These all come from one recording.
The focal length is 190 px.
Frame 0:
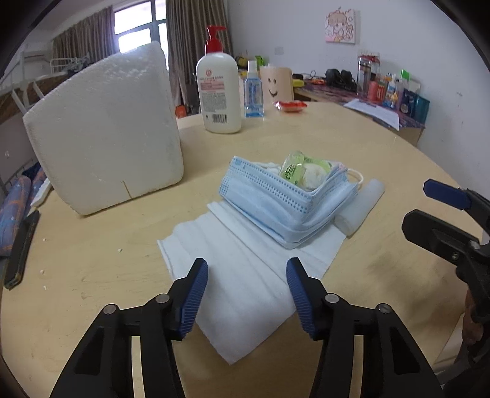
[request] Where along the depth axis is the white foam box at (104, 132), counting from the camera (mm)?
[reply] 131 mm
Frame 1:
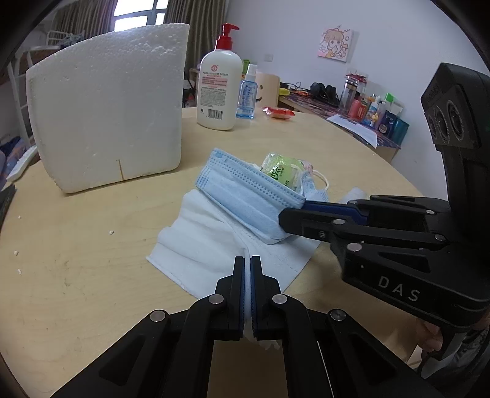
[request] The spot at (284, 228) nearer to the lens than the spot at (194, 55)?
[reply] yes
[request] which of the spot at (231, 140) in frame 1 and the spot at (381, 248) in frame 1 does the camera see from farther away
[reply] the spot at (231, 140) in frame 1
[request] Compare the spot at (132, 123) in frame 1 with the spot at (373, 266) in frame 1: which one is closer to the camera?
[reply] the spot at (373, 266) in frame 1
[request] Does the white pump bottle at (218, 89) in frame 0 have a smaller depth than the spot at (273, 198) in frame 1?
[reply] no
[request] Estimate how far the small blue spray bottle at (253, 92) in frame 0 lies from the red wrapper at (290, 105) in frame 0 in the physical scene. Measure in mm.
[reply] 98 mm
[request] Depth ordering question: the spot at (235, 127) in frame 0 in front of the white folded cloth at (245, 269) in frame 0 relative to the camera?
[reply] no
